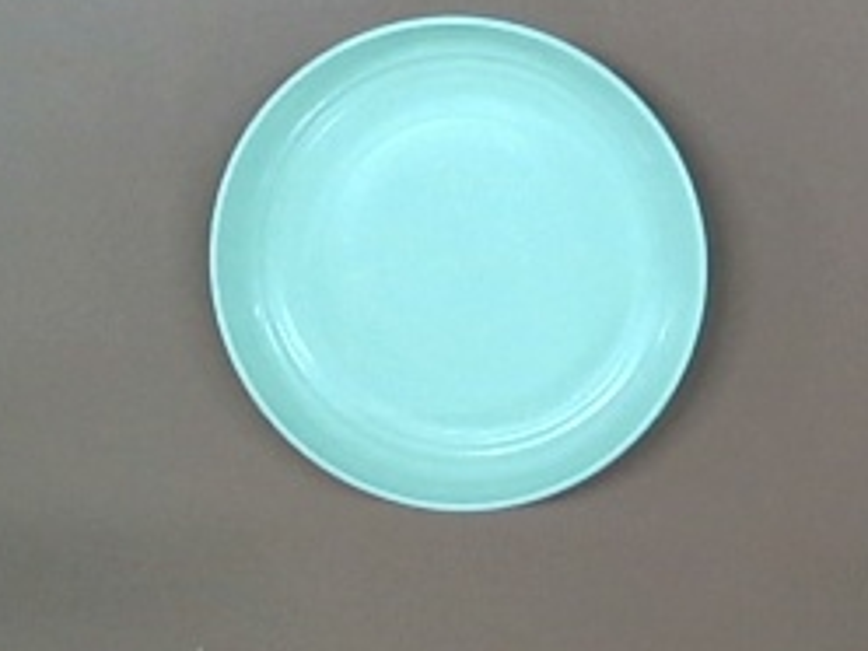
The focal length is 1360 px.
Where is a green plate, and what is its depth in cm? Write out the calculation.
Position in the image: (456, 229)
Endpoints: (211, 264), (705, 264)
Size in pixels = 705 - 211 = 494 px
Physical size ≈ 19.8 cm
Distance from the camera = focal length · physical size / size in pixels = 1360 · 19.8 / 494 = 54.5 cm
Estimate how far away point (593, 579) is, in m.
0.583
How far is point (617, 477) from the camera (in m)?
0.575
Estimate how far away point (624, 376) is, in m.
0.555
